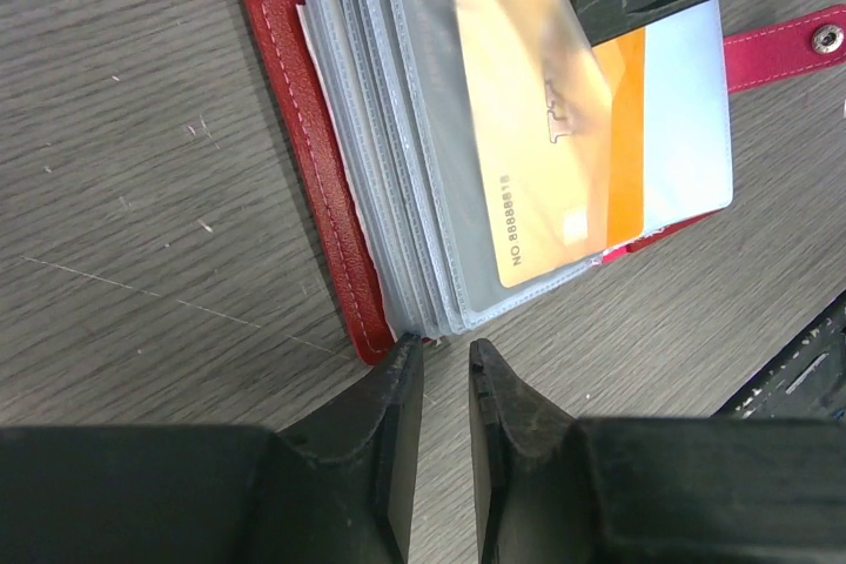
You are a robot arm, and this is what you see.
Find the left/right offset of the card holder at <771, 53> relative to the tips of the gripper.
The lateral offset of the card holder at <771, 53> from the gripper fingertips is 4.8 inches to the right.
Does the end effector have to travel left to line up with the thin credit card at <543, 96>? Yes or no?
no
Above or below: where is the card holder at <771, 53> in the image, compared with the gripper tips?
In the image, the card holder at <771, 53> is above the gripper tips.
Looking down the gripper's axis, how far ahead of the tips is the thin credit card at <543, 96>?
Ignoring sideways offset, the thin credit card at <543, 96> is ahead of the fingertips along the gripper's axis by 1.4 inches.
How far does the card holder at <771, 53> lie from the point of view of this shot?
The distance from the camera to the card holder at <771, 53> comes out to 7.3 inches.
